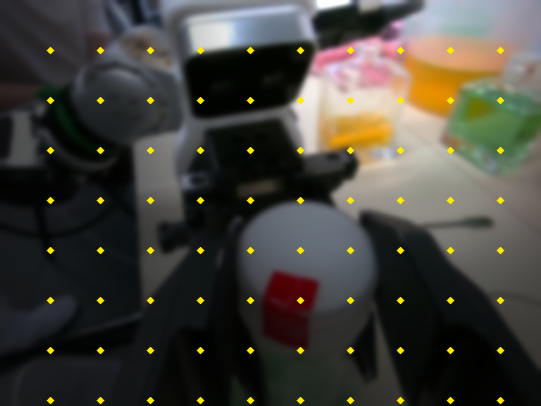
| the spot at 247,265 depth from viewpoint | 8.3 centimeters |
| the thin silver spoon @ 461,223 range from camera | 35.3 centimeters |
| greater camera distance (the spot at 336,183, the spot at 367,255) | The spot at 336,183 |
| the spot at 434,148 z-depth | 45.9 centimeters |
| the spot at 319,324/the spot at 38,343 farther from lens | The spot at 38,343 |
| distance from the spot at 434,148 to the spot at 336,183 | 37.6 centimeters |
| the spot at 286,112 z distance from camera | 14.3 centimeters |
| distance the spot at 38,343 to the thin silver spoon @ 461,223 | 109.8 centimeters |
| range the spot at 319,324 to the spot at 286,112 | 9.5 centimeters |
